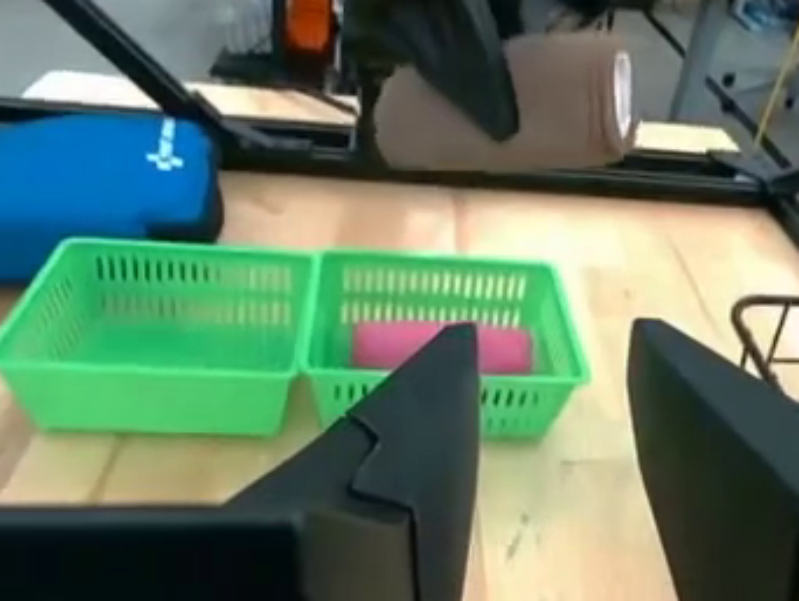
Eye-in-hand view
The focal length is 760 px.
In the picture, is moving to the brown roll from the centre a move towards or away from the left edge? away from
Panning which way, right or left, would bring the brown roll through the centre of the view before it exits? right
